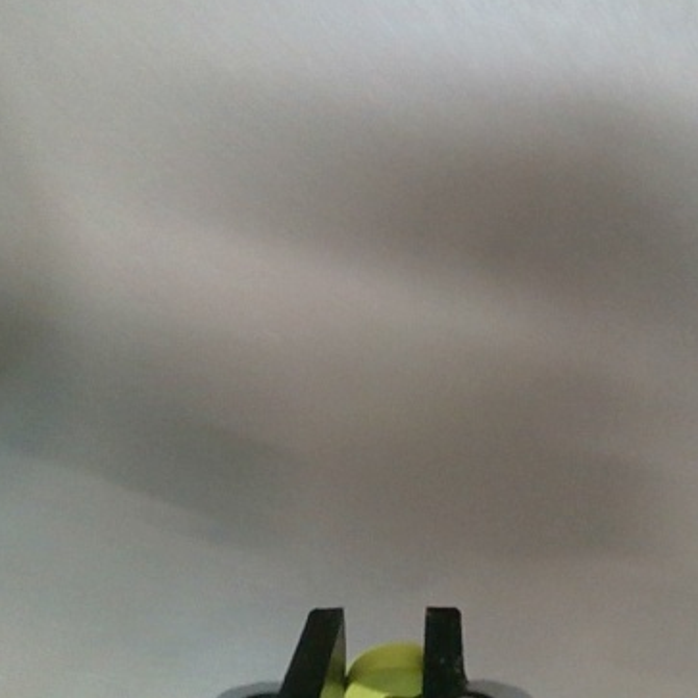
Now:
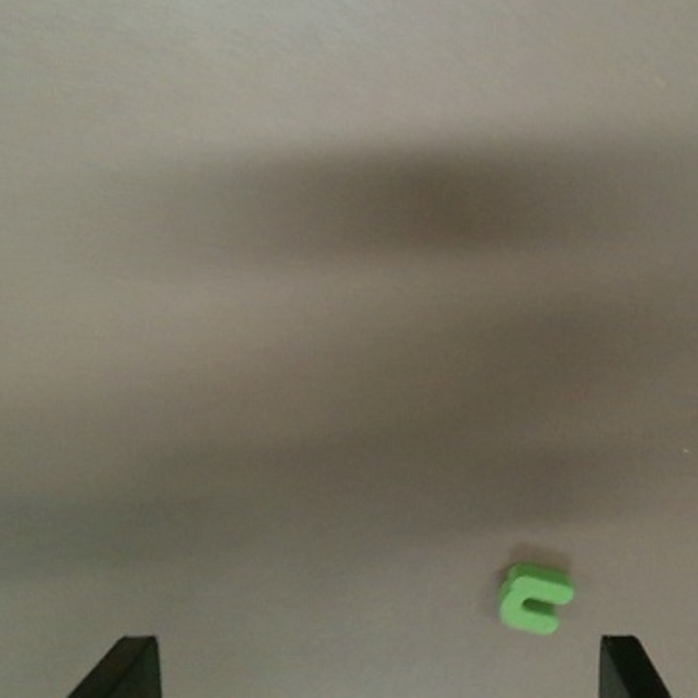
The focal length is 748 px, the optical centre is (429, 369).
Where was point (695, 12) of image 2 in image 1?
out of view
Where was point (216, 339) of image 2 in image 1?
[390, 467]
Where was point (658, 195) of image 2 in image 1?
out of view
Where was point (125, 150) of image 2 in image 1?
[392, 251]
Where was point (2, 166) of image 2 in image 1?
[253, 213]
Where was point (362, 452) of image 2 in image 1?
[483, 628]
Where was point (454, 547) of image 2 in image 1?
out of view
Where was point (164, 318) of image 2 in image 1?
[347, 425]
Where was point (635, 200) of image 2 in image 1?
out of view
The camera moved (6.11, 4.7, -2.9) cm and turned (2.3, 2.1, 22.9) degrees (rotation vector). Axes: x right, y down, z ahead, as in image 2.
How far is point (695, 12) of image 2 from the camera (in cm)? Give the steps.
In image 1: out of view, so can't triangulate
Estimated depth ~ 20.5 cm
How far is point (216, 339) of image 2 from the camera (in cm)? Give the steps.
In image 1: (390, 467)
Lens distortion: small
Without the rotation = (390, 467) rotated by (-2.3, -2.1, -22.9) degrees = (410, 510)
Disparity in x = 410 - 216 = 194 px
Pixels from centre = 410 - 429 = -19 px
Depth = (focal length * move right - pixels from centre * move ahead) / disparity = (748 * 6.11 - (-19) * (-2.9)) / 194 = (4570.28 - 55.1) / 194 = 4515.18 / 194 = 23.3 cm
